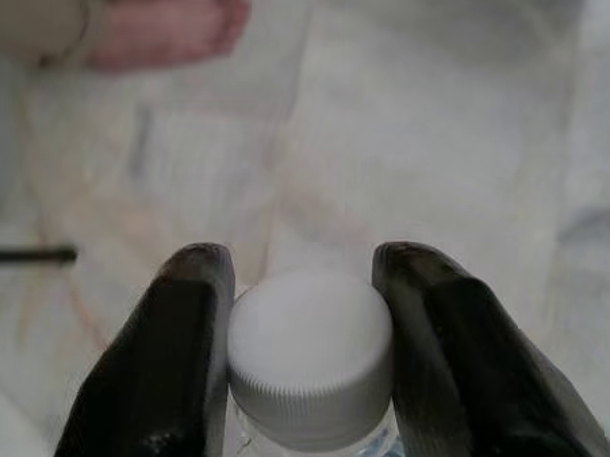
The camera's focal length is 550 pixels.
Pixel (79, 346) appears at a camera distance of 67.5 centimeters.
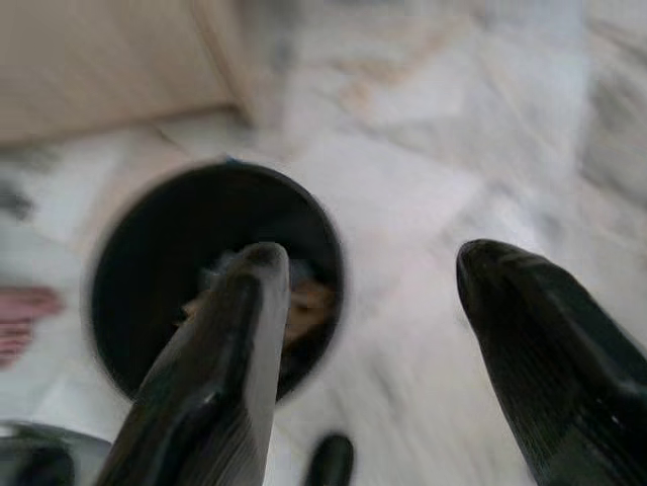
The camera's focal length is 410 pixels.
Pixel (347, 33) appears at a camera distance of 82.5 centimeters.
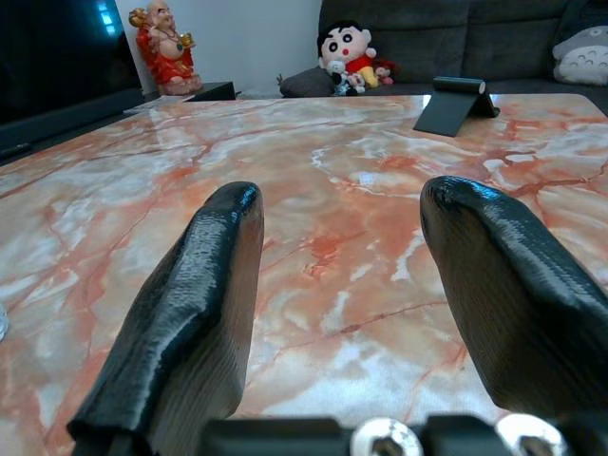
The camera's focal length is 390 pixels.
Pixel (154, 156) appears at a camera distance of 56.4 centimeters.
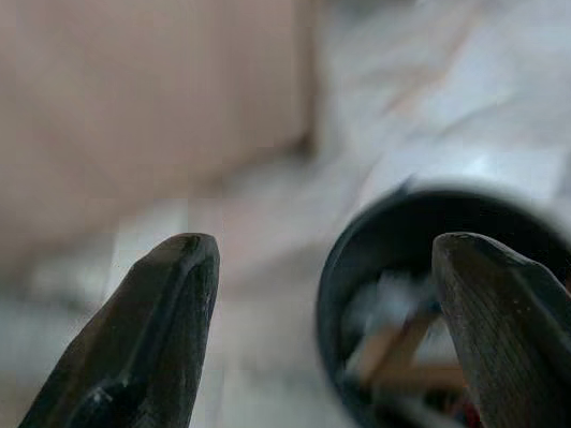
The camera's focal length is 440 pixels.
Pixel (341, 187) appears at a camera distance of 81.6 centimeters.
